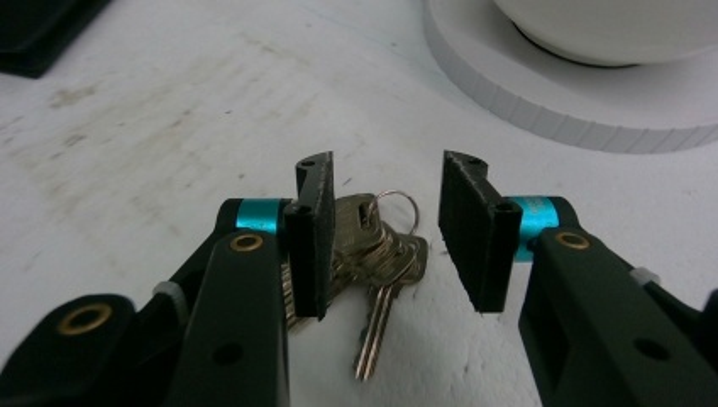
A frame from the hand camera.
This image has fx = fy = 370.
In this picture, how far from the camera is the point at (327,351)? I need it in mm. 119
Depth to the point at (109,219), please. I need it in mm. 145
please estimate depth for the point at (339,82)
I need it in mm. 180
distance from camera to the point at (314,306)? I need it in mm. 84
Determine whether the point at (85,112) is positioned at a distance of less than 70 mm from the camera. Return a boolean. False
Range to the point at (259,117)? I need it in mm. 170
